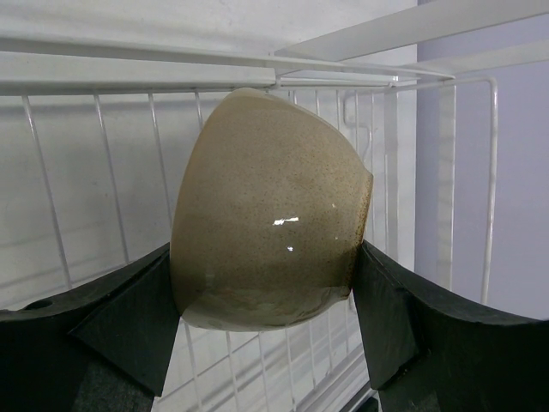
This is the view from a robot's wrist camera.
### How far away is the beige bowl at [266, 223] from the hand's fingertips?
about 3.8 centimeters

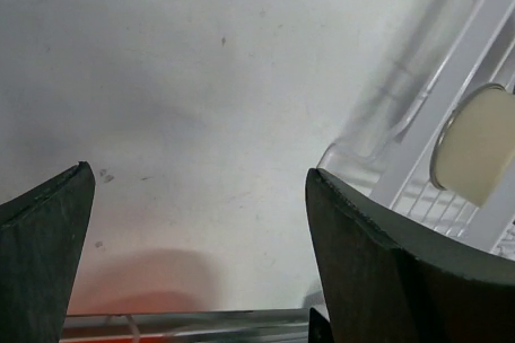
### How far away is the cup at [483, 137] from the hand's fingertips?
about 19.3 centimeters

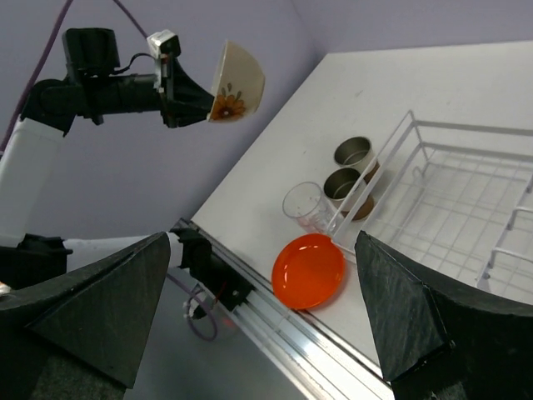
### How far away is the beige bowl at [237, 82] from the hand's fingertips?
about 31.9 centimeters

